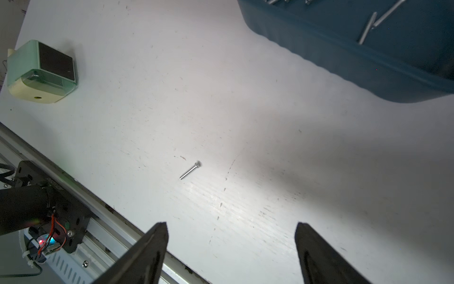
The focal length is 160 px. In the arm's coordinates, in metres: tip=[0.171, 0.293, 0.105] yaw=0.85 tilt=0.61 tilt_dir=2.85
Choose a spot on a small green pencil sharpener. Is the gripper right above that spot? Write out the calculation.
Small green pencil sharpener: pixel (41, 72)
Where the gripper would land: (251, 193)
Error right in the image ~ -0.316 m
Error up in the image ~ 0.158 m
Image right, in the arm's axes = (cos(yaw), sin(yaw)) = (cos(0.85), sin(0.85)) = (0.660, 0.751)
Image up, in the arm's axes = (-sin(yaw), cos(yaw)) = (-0.751, 0.660)
Move = error right * image right + error up * image up = -0.316 * (0.660, 0.751) + 0.158 * (-0.751, 0.660) = (-0.327, -0.133) m
Goal = tip + move = (0.171, 0.293) + (-0.327, -0.133) = (-0.156, 0.160) m
Distance to move = sqrt((-0.327)**2 + (-0.133)**2) = 0.353 m
Lined up (within 0.02 m)? 0.353 >= 0.02, so no
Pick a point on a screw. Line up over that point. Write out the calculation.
Screw: pixel (197, 165)
Where the gripper would land: (251, 193)
Error right in the image ~ -0.070 m
Error up in the image ~ 0.030 m
Image right, in the arm's axes = (cos(yaw), sin(yaw)) = (cos(0.85), sin(0.85)) = (0.660, 0.751)
Image up, in the arm's axes = (-sin(yaw), cos(yaw)) = (-0.751, 0.660)
Move = error right * image right + error up * image up = -0.070 * (0.660, 0.751) + 0.030 * (-0.751, 0.660) = (-0.069, -0.033) m
Goal = tip + move = (0.171, 0.293) + (-0.069, -0.033) = (0.102, 0.260) m
Distance to move = sqrt((-0.069)**2 + (-0.033)**2) = 0.076 m
Lined up before moving (within 0.02 m)? 0.076 >= 0.02, so no
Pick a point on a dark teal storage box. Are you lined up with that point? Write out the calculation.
Dark teal storage box: pixel (401, 65)
Where the gripper would land: (251, 193)
Error right in the image ~ 0.111 m
Error up in the image ~ 0.101 m
Image right, in the arm's axes = (cos(yaw), sin(yaw)) = (cos(0.85), sin(0.85)) = (0.660, 0.751)
Image up, in the arm's axes = (-sin(yaw), cos(yaw)) = (-0.751, 0.660)
Move = error right * image right + error up * image up = 0.111 * (0.660, 0.751) + 0.101 * (-0.751, 0.660) = (-0.003, 0.150) m
Goal = tip + move = (0.171, 0.293) + (-0.003, 0.150) = (0.168, 0.443) m
Distance to move = sqrt((-0.003)**2 + 0.150**2) = 0.150 m
Lined up (within 0.02 m)? 0.150 >= 0.02, so no
